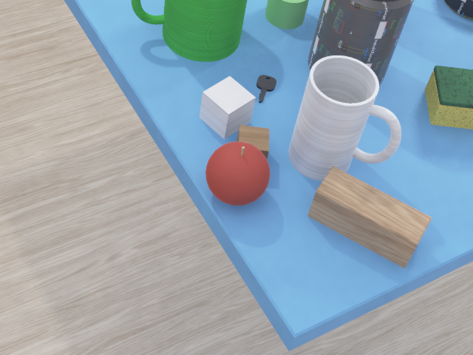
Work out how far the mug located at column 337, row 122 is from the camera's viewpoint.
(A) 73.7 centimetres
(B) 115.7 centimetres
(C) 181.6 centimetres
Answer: (A)
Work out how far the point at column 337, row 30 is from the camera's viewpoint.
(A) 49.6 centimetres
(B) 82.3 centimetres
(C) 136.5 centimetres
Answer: (B)
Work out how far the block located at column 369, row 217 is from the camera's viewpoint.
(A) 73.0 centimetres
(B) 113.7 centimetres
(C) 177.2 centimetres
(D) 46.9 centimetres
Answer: (A)
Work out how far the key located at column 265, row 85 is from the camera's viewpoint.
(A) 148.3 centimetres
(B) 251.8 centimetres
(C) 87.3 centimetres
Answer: (C)
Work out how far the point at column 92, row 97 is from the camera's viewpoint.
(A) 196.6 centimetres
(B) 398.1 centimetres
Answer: (A)
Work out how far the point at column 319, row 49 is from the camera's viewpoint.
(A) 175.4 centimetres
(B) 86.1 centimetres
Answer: (B)
